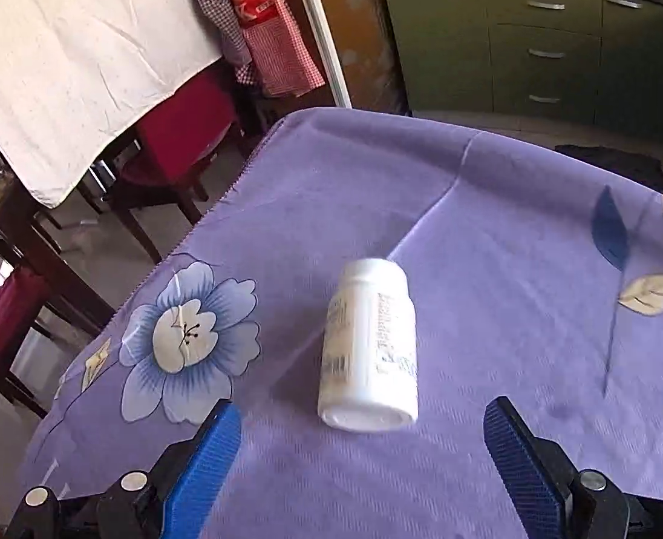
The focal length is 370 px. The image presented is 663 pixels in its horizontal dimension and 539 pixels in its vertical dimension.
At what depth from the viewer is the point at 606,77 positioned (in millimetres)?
1065

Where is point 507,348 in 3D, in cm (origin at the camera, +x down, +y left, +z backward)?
(4.3, -9.9, -18.9)

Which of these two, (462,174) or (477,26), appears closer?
(462,174)

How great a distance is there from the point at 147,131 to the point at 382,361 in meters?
1.072

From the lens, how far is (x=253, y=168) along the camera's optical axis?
15.04 inches

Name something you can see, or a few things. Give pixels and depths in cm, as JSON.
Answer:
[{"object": "purple floral tablecloth", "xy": [483, 517], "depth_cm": 13.6}]

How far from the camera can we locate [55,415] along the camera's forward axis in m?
0.257

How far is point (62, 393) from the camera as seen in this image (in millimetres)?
270

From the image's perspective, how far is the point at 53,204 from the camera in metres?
0.661

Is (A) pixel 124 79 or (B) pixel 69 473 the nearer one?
(B) pixel 69 473

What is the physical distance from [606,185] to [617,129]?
5.131 feet

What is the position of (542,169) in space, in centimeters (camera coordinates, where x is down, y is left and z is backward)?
(-8.0, -15.8, -24.4)

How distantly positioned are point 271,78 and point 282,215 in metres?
0.978

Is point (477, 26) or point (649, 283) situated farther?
point (477, 26)

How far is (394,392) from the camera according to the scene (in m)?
0.153

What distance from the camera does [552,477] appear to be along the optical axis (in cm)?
6.3

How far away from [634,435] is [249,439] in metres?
0.219

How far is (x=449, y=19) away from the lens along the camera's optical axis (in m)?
1.218
